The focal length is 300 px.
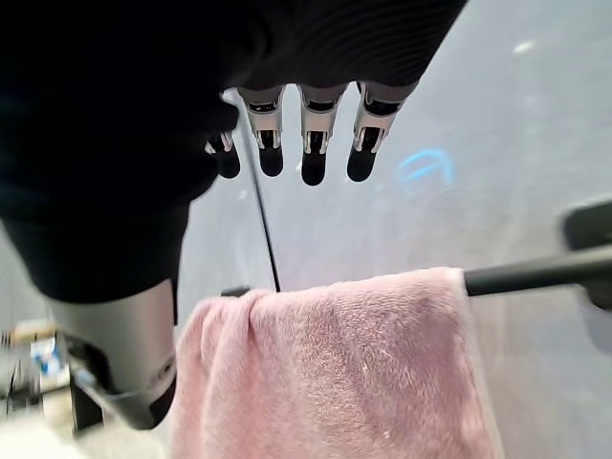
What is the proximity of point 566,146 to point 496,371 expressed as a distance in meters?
0.18

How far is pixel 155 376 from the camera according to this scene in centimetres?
7.6

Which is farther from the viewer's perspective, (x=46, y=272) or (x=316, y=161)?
(x=316, y=161)

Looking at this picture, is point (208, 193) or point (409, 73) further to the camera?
point (208, 193)

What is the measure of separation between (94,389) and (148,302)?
0.03 metres

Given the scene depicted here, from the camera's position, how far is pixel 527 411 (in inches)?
9.11

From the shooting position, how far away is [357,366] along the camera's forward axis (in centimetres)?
23.7

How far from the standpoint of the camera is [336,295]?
0.25 metres

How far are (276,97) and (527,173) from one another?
9.10 inches

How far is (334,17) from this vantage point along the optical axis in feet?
0.25

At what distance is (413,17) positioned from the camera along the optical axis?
3.10 inches

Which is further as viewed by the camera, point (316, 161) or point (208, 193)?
point (208, 193)

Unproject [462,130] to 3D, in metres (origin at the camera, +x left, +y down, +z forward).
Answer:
(-0.158, -0.103, 0.274)

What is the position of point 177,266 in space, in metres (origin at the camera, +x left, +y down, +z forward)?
(0.028, 0.006, 0.075)

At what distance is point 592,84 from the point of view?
0.21m

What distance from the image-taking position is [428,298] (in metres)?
0.22
